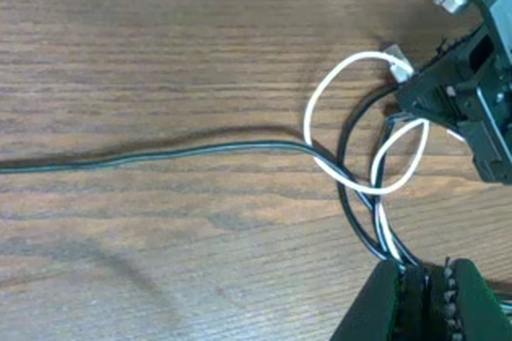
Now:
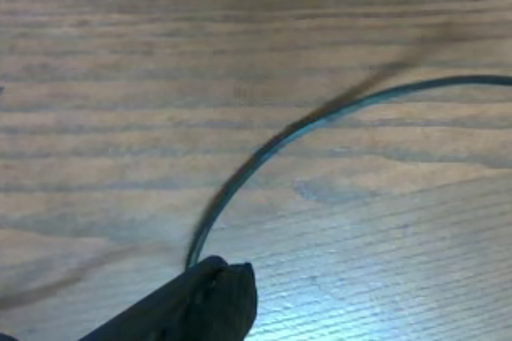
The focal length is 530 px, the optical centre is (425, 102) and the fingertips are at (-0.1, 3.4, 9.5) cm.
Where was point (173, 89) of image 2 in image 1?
[115, 140]
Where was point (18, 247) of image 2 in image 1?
out of view
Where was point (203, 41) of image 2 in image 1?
[141, 105]
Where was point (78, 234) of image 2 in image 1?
[27, 254]
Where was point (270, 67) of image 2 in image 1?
[193, 125]
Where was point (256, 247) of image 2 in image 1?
[173, 265]
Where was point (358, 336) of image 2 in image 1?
[254, 338]
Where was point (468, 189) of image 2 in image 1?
[346, 220]
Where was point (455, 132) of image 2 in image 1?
[335, 177]
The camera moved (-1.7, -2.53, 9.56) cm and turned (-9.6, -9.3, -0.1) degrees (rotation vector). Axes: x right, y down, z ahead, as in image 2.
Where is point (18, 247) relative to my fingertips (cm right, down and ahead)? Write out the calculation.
Same point in image 1: out of view, so can't triangulate
Depth by eye ≈ 21.3 cm
Right of the camera ≈ -16.6 cm
Down from the camera ≈ 5.9 cm
Offset = (right, down, depth) − fingertips = (-16.6, 5.9, 21.3) − (-0.1, 3.4, 9.5) = (-16.5, 2.5, 11.8) cm
Between the fingers? no
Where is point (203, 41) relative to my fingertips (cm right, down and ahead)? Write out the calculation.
Same point in image 1: (141, 105)
Lens distortion: small, but the parallax is too slight for a reliable depth
Depth by eye ≈ 23.9 cm
Right of the camera = (x − centre x) × depth ÷ focal length = (203 − 425) × 23.9 ÷ 530 = -10.0 cm
Down from the camera = (y − centre y) × depth ÷ focal length = (41 − 102) × 23.9 ÷ 530 = -2.8 cm
Offset = (right, down, depth) − fingertips = (-10.0, -2.8, 23.9) − (-0.1, 3.4, 9.5) = (-9.9, -6.2, 14.4) cm
Between the fingers? no
